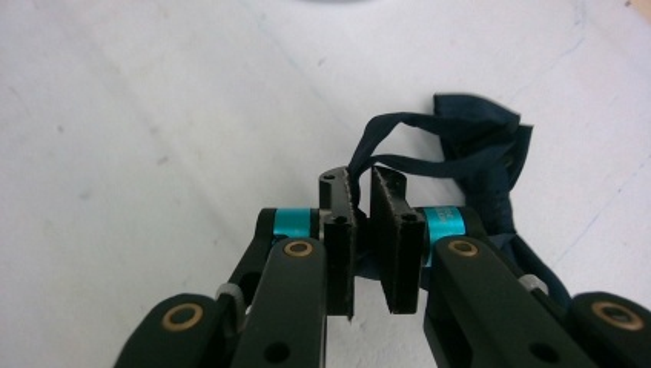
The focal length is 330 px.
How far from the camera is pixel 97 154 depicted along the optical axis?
14.2cm

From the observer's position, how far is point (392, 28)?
0.180 metres

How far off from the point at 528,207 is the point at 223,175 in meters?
0.147

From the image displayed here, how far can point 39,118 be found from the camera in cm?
14.2

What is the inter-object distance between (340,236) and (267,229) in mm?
19

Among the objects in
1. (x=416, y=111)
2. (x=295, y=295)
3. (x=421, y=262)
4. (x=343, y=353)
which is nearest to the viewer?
(x=295, y=295)

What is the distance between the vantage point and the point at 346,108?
0.164 meters

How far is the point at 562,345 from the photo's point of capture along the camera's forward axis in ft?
0.150

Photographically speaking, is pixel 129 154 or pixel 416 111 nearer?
pixel 129 154

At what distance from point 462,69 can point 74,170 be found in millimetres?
192

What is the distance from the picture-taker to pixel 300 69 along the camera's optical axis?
16.6 cm

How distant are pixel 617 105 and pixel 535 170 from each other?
0.073m

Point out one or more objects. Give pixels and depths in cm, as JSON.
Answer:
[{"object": "dark blue cloth", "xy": [478, 146], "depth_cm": 15.9}]

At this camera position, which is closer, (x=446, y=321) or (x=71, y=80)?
(x=446, y=321)

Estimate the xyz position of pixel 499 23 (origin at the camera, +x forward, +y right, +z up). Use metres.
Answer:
(0.192, 0.101, 0.093)

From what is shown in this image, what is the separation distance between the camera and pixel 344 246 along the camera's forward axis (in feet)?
0.255

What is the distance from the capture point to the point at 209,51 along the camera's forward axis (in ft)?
0.529

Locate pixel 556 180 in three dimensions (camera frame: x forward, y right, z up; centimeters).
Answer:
(17.0, 11.9, 0.2)
